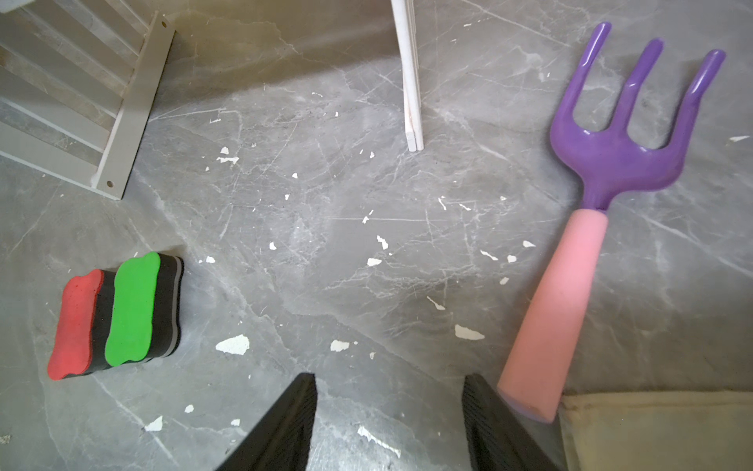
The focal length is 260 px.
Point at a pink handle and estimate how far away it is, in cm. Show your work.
Pixel: (532, 381)
Endpoints: (522, 413), (582, 209)
Apparent size = sqrt((582 - 522)^2 + (413 - 209)^2) = 213 px
Physical size ≈ 10.3 cm
Distance from the camera = focal length * physical size / apparent size = 260 * 10.3 / 213 = 12.6 cm
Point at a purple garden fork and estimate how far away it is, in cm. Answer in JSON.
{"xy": [615, 165], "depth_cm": 15.2}
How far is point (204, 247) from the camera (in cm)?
21.3
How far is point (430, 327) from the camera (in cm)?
15.9
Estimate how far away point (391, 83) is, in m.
0.22
